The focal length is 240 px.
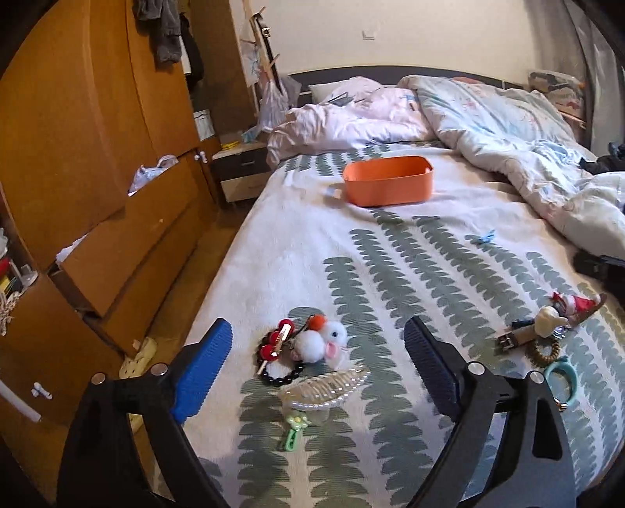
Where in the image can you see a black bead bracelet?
(281, 375)

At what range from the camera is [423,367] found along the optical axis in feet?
0.274

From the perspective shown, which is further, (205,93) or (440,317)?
(205,93)

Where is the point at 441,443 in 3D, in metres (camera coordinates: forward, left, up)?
(0.141, -0.112, -0.165)

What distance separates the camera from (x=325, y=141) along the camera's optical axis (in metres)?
0.849

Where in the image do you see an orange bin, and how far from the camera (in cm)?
[389, 180], 43.9 cm

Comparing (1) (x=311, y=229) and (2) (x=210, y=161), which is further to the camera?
(2) (x=210, y=161)

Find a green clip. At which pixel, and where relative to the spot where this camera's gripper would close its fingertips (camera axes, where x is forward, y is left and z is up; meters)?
[295, 428], offset (0.045, 0.016, -0.120)

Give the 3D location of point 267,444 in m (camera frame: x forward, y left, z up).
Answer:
(0.169, 0.043, -0.174)

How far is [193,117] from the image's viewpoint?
47.54 inches

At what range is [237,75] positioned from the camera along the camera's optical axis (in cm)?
127.8

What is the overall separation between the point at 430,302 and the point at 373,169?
0.399 meters

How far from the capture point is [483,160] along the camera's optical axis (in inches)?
21.44

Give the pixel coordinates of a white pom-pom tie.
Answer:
(324, 342)

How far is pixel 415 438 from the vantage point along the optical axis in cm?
15.3

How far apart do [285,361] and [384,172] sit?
0.499 m

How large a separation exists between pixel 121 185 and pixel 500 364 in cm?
96.3

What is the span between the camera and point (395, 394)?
19.6cm

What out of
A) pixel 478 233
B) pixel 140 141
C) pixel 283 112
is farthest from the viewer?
pixel 283 112

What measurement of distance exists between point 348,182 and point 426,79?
102.1 cm

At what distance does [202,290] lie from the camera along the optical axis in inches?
40.26
